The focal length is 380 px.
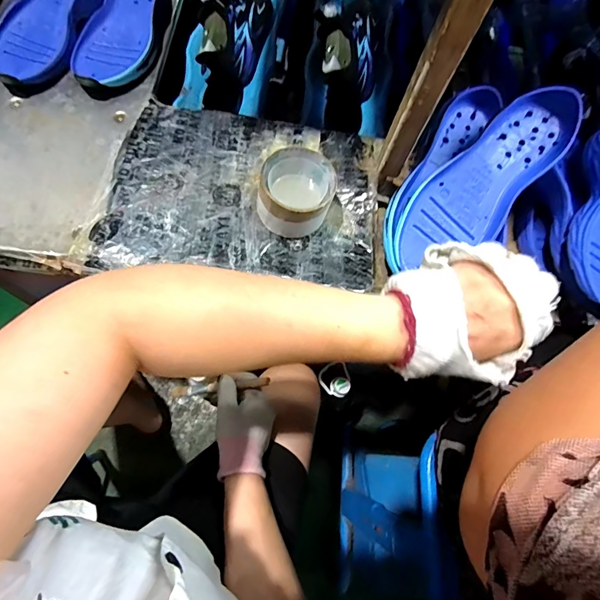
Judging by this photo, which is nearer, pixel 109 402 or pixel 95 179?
pixel 109 402

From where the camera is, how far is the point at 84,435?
19.4cm

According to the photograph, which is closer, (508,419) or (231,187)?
(508,419)

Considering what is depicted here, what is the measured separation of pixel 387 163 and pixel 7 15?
0.513 meters

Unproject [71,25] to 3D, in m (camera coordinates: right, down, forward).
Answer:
(-0.287, -0.344, 0.461)

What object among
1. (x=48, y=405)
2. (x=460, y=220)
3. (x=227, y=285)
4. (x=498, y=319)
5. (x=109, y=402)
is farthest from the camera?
(x=460, y=220)

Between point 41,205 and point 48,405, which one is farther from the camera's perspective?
point 41,205

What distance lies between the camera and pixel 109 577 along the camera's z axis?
0.226 m

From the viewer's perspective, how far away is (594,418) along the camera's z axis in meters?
0.188

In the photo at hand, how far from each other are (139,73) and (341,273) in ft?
1.185

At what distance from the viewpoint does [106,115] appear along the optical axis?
1.486ft

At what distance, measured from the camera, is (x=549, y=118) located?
37.0 cm

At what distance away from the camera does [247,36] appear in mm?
555

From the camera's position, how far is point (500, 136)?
1.226 ft

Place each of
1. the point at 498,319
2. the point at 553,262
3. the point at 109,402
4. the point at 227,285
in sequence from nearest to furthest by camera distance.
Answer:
1. the point at 109,402
2. the point at 227,285
3. the point at 498,319
4. the point at 553,262

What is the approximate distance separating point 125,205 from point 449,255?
1.103ft

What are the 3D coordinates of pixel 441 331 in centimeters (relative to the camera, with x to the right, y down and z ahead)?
(10.2, 2.2, 27.8)

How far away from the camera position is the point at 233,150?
0.450 m

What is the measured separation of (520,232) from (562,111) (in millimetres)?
133

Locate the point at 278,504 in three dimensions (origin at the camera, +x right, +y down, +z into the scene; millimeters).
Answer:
(-26, 241, 451)

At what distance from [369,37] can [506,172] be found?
0.346 m

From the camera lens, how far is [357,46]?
1.791ft

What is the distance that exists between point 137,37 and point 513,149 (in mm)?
468
